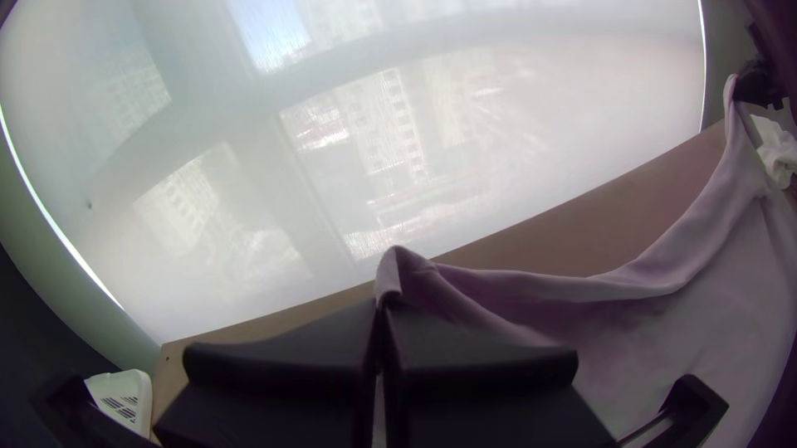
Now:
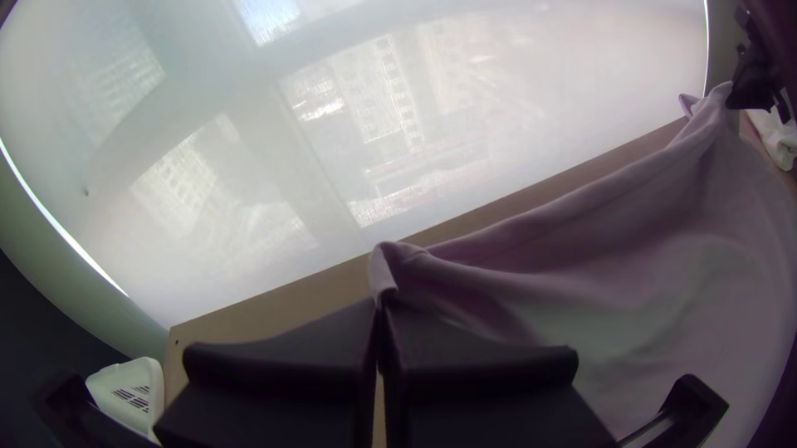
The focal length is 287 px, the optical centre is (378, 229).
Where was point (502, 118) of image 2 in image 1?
[505, 152]
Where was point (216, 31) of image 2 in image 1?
[225, 54]
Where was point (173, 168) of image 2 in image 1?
[176, 187]
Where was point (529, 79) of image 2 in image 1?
[532, 112]
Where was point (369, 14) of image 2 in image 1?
[375, 45]
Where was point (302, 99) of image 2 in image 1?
[307, 128]
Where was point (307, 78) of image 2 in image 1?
[313, 107]
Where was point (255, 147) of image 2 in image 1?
[258, 173]
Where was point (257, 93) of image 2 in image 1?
[263, 119]
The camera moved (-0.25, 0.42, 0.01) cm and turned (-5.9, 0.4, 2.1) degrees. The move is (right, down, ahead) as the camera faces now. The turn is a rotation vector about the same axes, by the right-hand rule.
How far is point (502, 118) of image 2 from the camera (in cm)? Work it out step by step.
In image 1: (505, 152)
Lens distortion: too large to triangulate
Depth: about 44.2 cm
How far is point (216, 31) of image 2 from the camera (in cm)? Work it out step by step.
In image 1: (225, 54)
Lens distortion: too large to triangulate
Depth: about 25.6 cm
